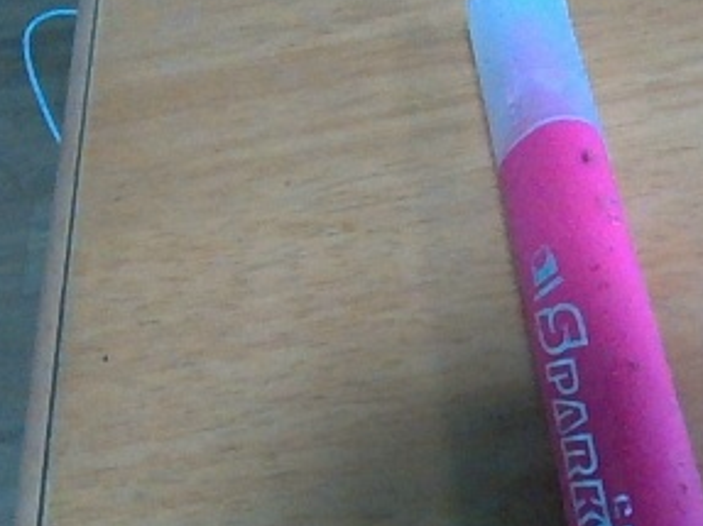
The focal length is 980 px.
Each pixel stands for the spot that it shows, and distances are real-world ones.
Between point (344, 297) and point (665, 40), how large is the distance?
6.6 centimetres

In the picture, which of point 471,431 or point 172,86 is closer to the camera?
point 471,431

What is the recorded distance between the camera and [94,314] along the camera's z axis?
0.147 metres

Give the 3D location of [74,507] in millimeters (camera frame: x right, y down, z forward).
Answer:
(-35, 32, 128)

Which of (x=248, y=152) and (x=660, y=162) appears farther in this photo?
(x=248, y=152)

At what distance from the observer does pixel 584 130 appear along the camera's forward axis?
0.418ft

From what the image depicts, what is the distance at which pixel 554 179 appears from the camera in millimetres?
124

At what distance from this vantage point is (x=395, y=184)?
14.9 cm

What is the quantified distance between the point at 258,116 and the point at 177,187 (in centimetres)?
1.8

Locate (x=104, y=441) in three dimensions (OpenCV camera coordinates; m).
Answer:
(-0.033, 0.024, 0.133)

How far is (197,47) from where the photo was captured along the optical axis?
0.178m

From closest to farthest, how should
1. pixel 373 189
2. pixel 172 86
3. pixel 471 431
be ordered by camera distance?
pixel 471 431, pixel 373 189, pixel 172 86

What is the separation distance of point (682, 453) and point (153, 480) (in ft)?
0.222

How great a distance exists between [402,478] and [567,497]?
0.024 meters

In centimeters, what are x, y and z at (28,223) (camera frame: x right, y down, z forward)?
(-27.5, -3.0, 90.1)

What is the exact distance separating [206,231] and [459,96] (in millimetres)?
44

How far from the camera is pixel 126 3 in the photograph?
0.625ft

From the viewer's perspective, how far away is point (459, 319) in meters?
0.132

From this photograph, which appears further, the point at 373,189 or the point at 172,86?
the point at 172,86

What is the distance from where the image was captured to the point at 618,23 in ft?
0.519

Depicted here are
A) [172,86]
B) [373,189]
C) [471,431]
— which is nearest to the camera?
[471,431]

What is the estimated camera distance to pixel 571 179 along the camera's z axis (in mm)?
122

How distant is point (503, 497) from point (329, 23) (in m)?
0.093
